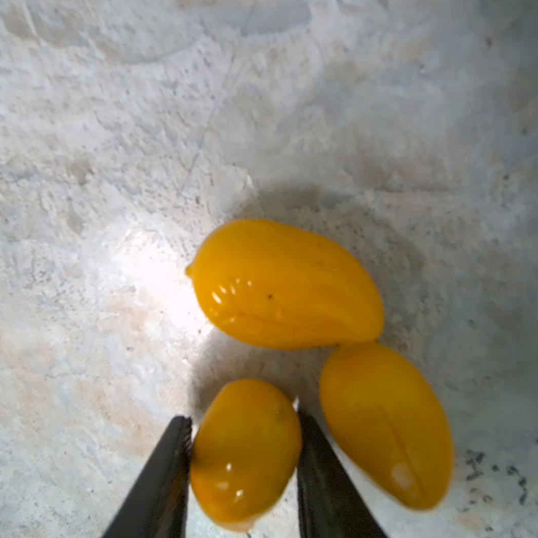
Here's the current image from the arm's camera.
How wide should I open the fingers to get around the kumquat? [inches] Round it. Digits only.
1
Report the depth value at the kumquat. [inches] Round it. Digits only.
3
